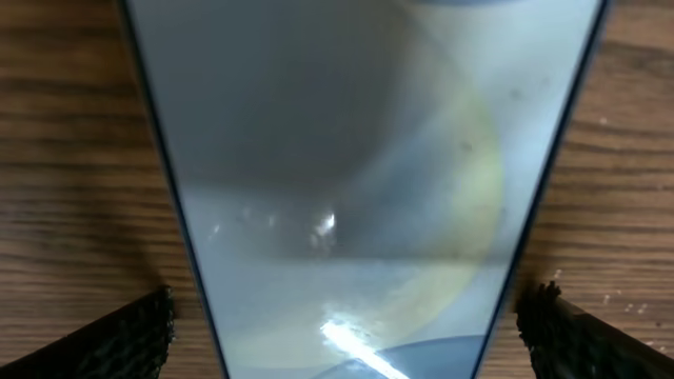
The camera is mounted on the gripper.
Work out how far the gripper fingertips are from the phone. Reply in plain English.

That's about 5.6 cm.

